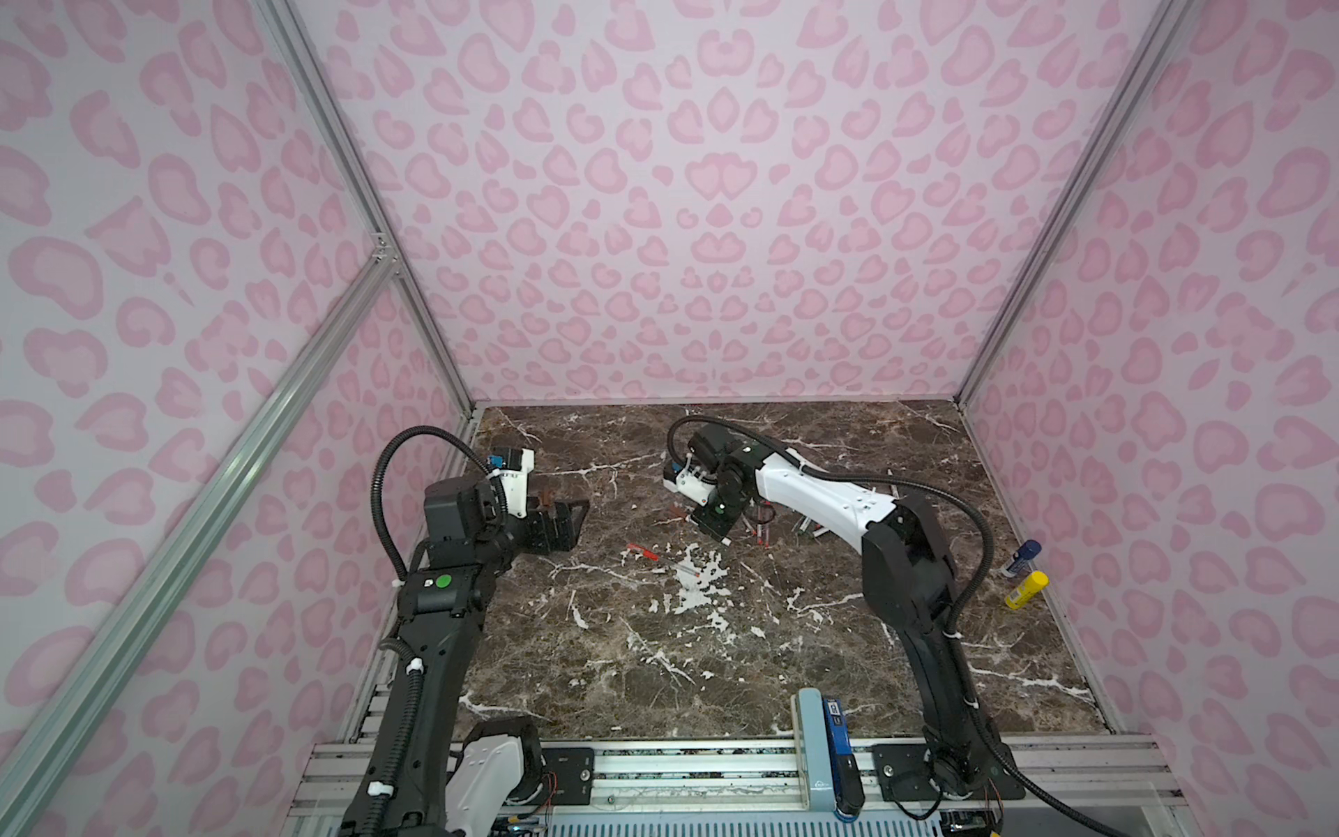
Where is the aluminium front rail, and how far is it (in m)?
(630, 774), 0.760 m
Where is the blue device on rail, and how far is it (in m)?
(841, 759), 0.726 m
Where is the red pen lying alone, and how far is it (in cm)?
(632, 546), 98.7 cm
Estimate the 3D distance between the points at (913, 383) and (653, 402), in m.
0.625
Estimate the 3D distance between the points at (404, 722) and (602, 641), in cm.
46.5
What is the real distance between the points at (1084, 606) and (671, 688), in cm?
73.6
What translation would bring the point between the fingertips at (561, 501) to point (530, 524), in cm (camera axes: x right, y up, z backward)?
-1.7, -1.9, 10.0
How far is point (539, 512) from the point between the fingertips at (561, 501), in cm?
11.2
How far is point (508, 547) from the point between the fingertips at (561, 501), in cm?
14.4
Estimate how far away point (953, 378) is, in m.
1.228
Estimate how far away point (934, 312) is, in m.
1.093
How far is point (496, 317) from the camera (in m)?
1.095
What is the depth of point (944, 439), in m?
1.159
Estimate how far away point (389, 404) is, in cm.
98.8
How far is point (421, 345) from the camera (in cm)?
109.4
